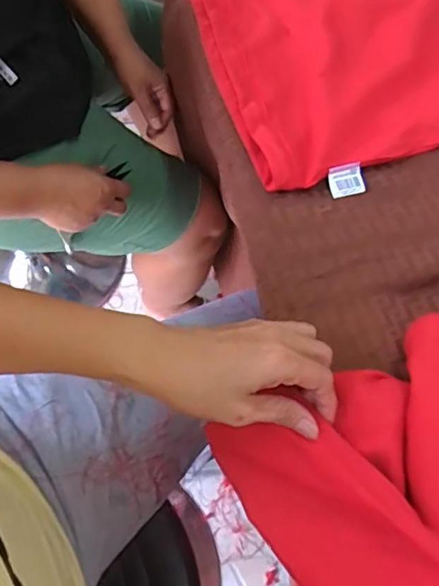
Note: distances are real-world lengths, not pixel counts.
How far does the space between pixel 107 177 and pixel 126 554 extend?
1.313ft

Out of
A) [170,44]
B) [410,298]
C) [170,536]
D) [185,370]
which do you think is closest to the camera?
[185,370]

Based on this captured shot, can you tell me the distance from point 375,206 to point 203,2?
0.323 m

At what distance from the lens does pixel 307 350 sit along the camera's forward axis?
389mm

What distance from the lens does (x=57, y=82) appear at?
579 mm

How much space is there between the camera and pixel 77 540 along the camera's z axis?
20.21 inches

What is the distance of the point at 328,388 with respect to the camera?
0.391m

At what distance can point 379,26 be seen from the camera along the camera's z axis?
58.8cm

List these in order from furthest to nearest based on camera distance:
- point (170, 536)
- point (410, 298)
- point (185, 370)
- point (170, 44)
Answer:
1. point (170, 44)
2. point (170, 536)
3. point (410, 298)
4. point (185, 370)

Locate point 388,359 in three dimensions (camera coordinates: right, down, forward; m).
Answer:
(0.141, 0.055, 0.455)

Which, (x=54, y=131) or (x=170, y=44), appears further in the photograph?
(x=170, y=44)

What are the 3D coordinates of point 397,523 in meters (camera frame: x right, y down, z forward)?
(0.116, 0.148, 0.364)

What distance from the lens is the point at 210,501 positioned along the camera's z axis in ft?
3.396

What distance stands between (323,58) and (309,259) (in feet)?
0.802

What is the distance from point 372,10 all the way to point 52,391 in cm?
54.4

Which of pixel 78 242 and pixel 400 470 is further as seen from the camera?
pixel 78 242

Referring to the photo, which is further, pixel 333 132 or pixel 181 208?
pixel 181 208

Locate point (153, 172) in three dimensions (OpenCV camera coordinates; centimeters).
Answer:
(-8.9, -16.4, 72.4)

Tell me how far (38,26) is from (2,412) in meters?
0.382

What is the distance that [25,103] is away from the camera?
562 millimetres

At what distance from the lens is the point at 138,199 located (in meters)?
0.711

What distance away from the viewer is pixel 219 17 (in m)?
0.597

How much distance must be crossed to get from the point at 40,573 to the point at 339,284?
0.316 m
